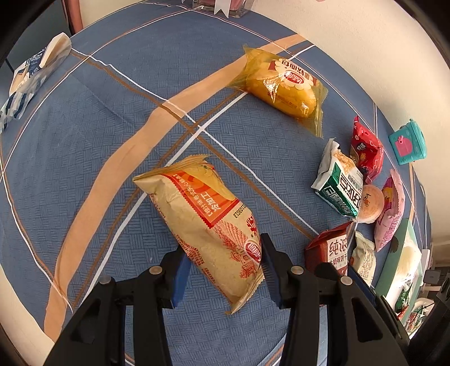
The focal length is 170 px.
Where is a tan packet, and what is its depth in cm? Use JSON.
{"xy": [208, 225], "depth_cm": 8.4}
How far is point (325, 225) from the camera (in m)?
0.151
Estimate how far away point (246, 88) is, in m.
0.151
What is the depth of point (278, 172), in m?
0.148
